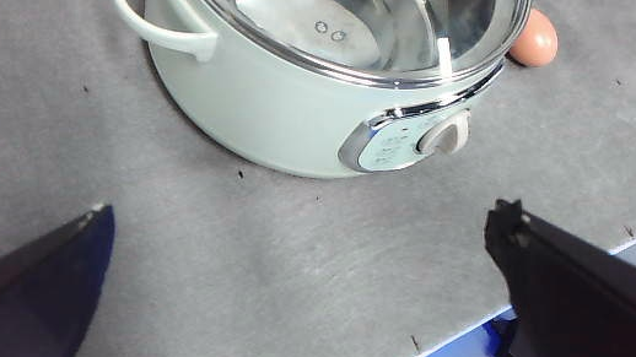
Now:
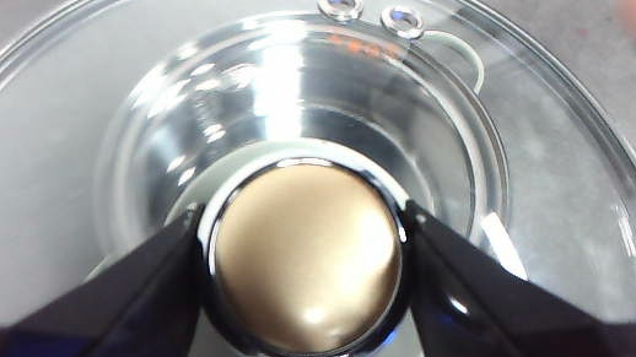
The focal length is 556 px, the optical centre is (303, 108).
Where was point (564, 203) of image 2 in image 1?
[536, 95]
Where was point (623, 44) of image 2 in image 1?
[609, 1]
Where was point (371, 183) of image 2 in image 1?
moved
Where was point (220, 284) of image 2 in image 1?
moved
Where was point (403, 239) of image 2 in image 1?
moved
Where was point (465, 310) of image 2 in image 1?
on the gripper
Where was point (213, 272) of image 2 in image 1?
moved
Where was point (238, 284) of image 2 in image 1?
moved
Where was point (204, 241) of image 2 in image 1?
moved
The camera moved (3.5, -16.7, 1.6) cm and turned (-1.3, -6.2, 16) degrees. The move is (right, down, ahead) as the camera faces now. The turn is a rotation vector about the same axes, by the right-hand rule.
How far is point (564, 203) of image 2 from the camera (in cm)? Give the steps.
Same point in image 1: (536, 95)
Lens distortion: small
Without the rotation = (536, 95) rotated by (1.3, 6.2, -16) degrees = (595, 6)
Parallax in y = 6 − 203 = -197 px
Pixels from centre = 6 − 108 = -102 px
Depth = (focal length × move down − pixels from centre × move ahead) / parallax = (556 × (-16.7) − (-102) × 1.6) / (-197) = (-9285.2 − (-163.2)) / (-197) = -9122 / (-197) = 46.3 cm
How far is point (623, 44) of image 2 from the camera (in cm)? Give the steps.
Same point in image 1: (609, 1)
Lens distortion: small
Without the rotation = (609, 1) rotated by (1.3, 6.2, -16) degrees = (647, -114)
Parallax in y = -114 − 44 = -158 px
Pixels from centre = -114 − 108 = -222 px
Depth = (focal length × move down − pixels from centre × move ahead) / parallax = (556 × (-16.7) − (-222) × 1.6) / (-158) = (-9285.2 − (-355.2)) / (-158) = -8930 / (-158) = 56.5 cm
